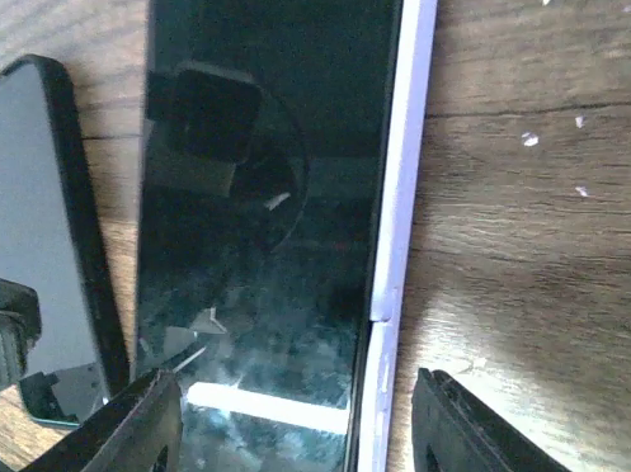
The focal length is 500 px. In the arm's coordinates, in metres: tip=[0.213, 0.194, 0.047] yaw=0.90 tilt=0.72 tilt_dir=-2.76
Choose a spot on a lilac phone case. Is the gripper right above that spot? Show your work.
Lilac phone case: pixel (418, 107)
Spot straight below the gripper: (358, 361)
Gap right in the image ≈ 0.011 m
Gap up in the image ≈ 0.056 m
Image right, in the arm's axes = (cos(yaw), sin(yaw)) = (cos(0.90), sin(0.90)) = (0.622, 0.783)
Image up, in the arm's axes = (-sin(yaw), cos(yaw)) = (-0.783, 0.622)
Move = gap right × image right + gap up × image up = 0.011 × (0.622, 0.783) + 0.056 × (-0.783, 0.622) = (-0.037, 0.043) m
New position = tip + move = (0.213, 0.194) + (-0.037, 0.043) = (0.176, 0.237) m
Length of the move = √((-0.037)² + 0.043²) = 0.057 m
Lined up (within 0.02 m)? 0.057 ≥ 0.02, so no
